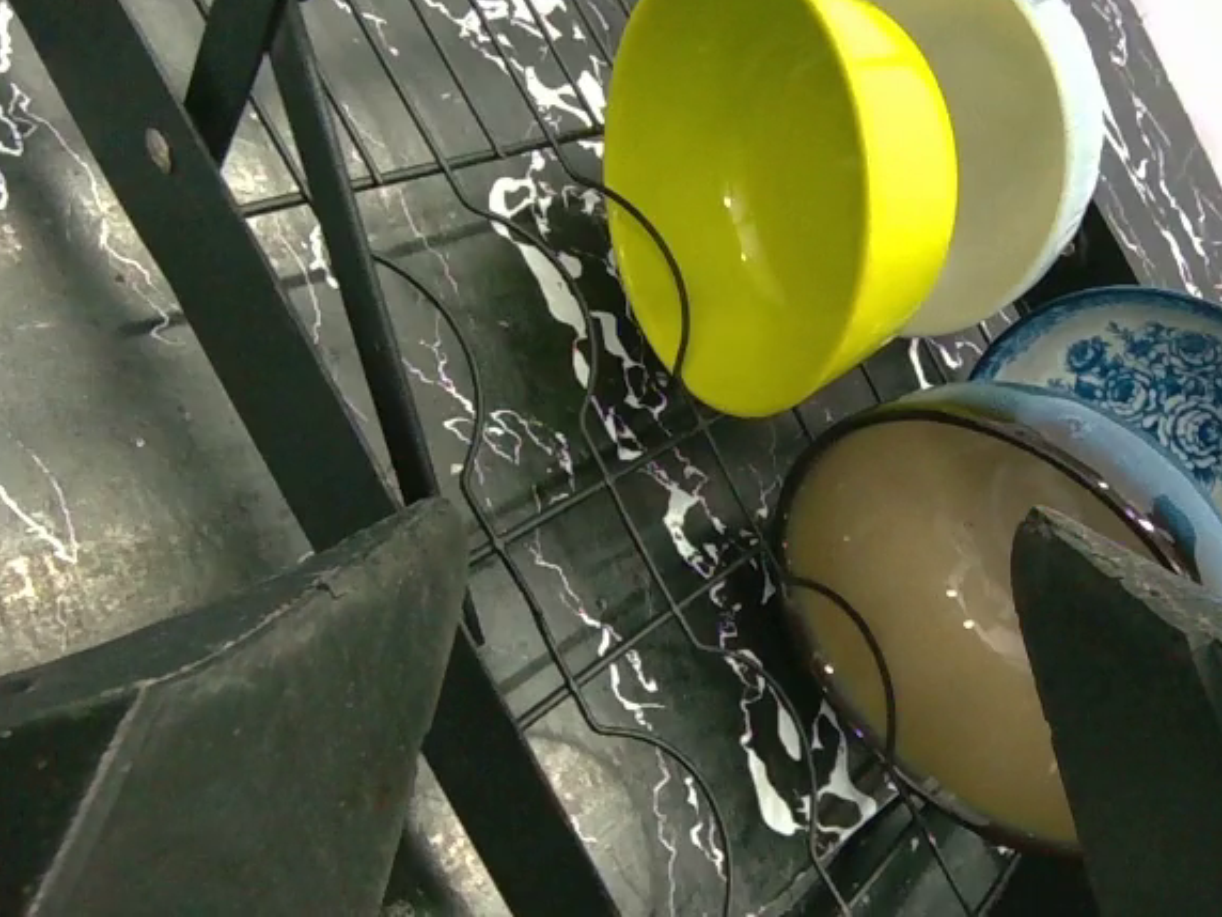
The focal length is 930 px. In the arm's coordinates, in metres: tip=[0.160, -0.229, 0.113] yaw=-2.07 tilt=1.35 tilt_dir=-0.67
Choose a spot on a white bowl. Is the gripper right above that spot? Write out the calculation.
White bowl: at (990, 24)
Going straight down, the gripper lands at: (522, 607)
Offset right in the picture ≈ 0.065 m
Offset up in the picture ≈ 0.137 m
Picture right, in the arm's axes = (cos(yaw), sin(yaw)) = (cos(-2.07), sin(-2.07)) = (-0.479, -0.878)
Picture up, in the arm's axes = (-sin(yaw), cos(yaw)) = (0.878, -0.479)
Move = offset right * picture right + offset up * picture up = 0.065 * (-0.479, -0.878) + 0.137 * (0.878, -0.479) = (0.089, -0.123) m
Goal = tip + move = (0.160, -0.229) + (0.089, -0.123) = (0.249, -0.352) m
Length of the move = sqrt(0.089^2 + (-0.123)^2) = 0.152 m
Lined up (within 0.02 m)? 0.152 >= 0.02, so no
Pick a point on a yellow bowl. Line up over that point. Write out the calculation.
Yellow bowl: at (776, 142)
Going straight down, the gripper lands at: (522, 607)
Offset right in the picture ≈ 0.048 m
Offset up in the picture ≈ 0.135 m
Picture right, in the arm's axes = (cos(yaw), sin(yaw)) = (cos(-2.07), sin(-2.07)) = (-0.479, -0.878)
Picture up, in the arm's axes = (-sin(yaw), cos(yaw)) = (0.878, -0.479)
Move = offset right * picture right + offset up * picture up = 0.048 * (-0.479, -0.878) + 0.135 * (0.878, -0.479) = (0.096, -0.107) m
Goal = tip + move = (0.160, -0.229) + (0.096, -0.107) = (0.256, -0.336) m
Length of the move = sqrt(0.096^2 + (-0.107)^2) = 0.144 m
Lined up already (within 0.02 m)? 0.144 >= 0.02, so no
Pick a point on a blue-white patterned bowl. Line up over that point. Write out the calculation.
Blue-white patterned bowl: at (1148, 351)
Going straight down, the gripper lands at: (522, 607)
Offset right in the picture ≈ 0.204 m
Offset up in the picture ≈ 0.109 m
Picture right, in the arm's axes = (cos(yaw), sin(yaw)) = (cos(-2.07), sin(-2.07)) = (-0.479, -0.878)
Picture up, in the arm's axes = (-sin(yaw), cos(yaw)) = (0.878, -0.479)
Move = offset right * picture right + offset up * picture up = 0.204 * (-0.479, -0.878) + 0.109 * (0.878, -0.479) = (-0.002, -0.231) m
Goal = tip + move = (0.160, -0.229) + (-0.002, -0.231) = (0.158, -0.460) m
Length of the move = sqrt((-0.002)^2 + (-0.231)^2) = 0.231 m
Lined up already (within 0.02 m)? 0.231 >= 0.02, so no
